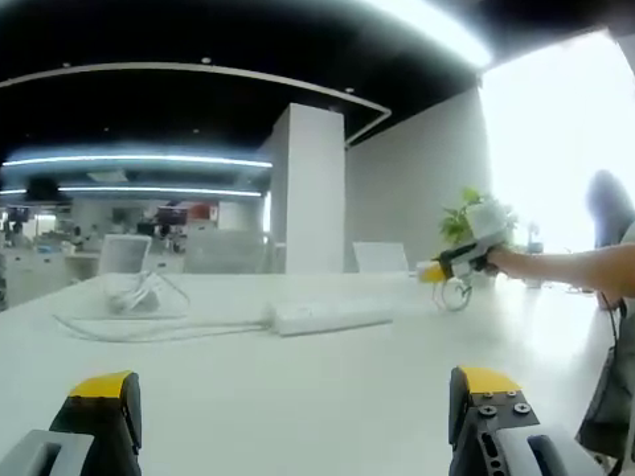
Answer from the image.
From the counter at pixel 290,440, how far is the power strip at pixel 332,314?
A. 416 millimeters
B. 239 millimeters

B. 239 millimeters

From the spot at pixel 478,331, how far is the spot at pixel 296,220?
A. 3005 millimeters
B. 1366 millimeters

A. 3005 millimeters

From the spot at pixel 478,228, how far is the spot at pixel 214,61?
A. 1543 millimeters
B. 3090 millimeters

B. 3090 millimeters

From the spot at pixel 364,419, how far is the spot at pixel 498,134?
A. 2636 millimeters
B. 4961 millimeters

A. 2636 millimeters

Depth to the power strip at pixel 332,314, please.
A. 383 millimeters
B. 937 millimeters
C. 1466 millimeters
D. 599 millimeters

A. 383 millimeters

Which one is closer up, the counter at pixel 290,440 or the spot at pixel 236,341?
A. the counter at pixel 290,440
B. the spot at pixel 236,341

A. the counter at pixel 290,440

